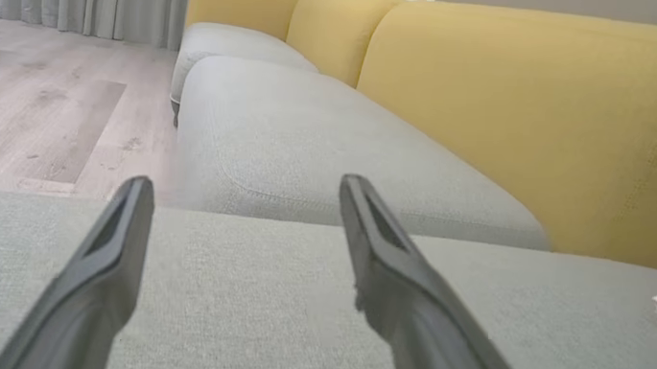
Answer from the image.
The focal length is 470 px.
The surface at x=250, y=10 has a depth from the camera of 2.7 meters.
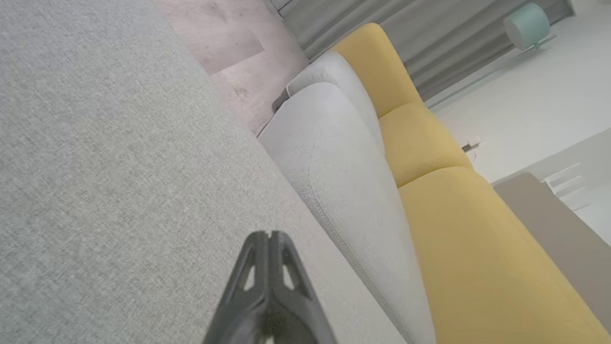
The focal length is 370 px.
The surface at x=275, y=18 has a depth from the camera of 3.1 meters.
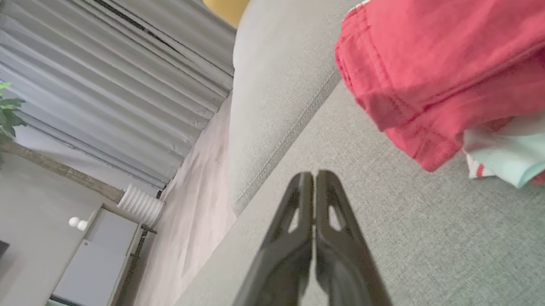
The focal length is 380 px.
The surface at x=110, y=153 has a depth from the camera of 4.0 meters.
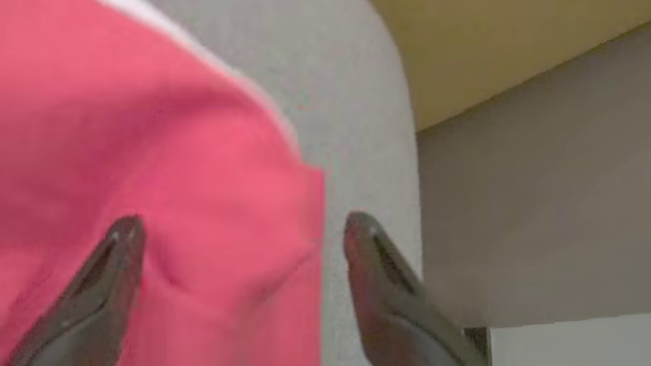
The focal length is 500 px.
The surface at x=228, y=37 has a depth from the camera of 0.3 meters.
